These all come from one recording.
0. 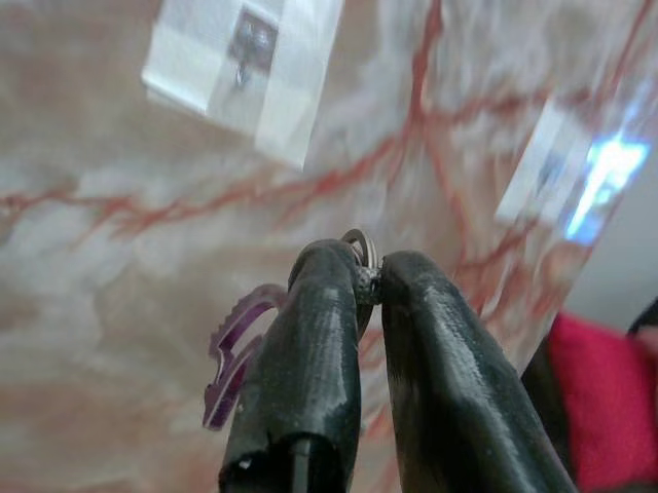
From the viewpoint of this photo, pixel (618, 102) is 39.9 cm away.
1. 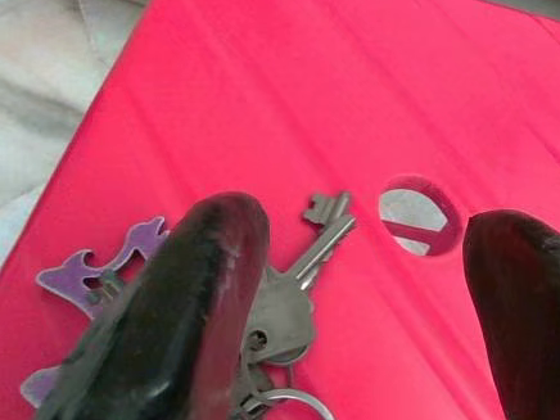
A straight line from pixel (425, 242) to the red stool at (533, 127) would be 7.5 cm long.
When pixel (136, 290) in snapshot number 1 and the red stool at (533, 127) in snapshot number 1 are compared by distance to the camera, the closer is pixel (136, 290) in snapshot number 1.
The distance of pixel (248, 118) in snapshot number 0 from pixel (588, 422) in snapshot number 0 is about 89.5 cm.
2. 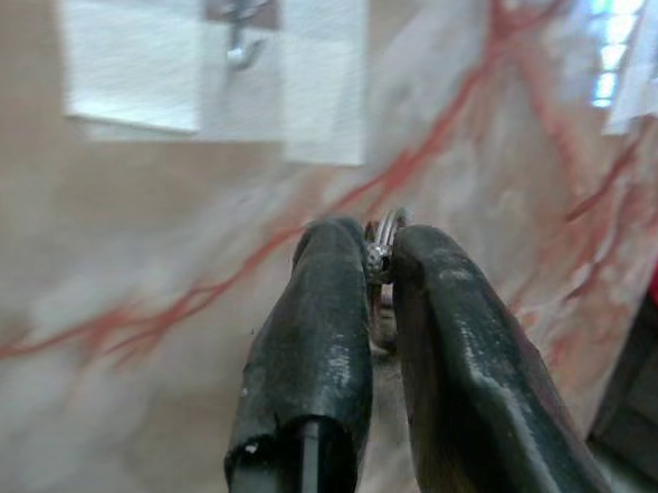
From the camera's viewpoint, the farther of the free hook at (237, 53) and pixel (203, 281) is pixel (203, 281).
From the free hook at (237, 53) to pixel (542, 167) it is 19.9 cm.
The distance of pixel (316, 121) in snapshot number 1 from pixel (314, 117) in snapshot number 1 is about 0.2 cm.
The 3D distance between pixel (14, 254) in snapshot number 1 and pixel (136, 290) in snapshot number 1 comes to 12.7 cm.
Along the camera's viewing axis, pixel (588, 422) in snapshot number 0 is 79.8 cm out.
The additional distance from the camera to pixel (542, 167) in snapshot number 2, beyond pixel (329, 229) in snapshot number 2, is 17.4 cm.
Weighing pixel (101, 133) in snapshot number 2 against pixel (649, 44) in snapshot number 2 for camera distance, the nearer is pixel (101, 133) in snapshot number 2.
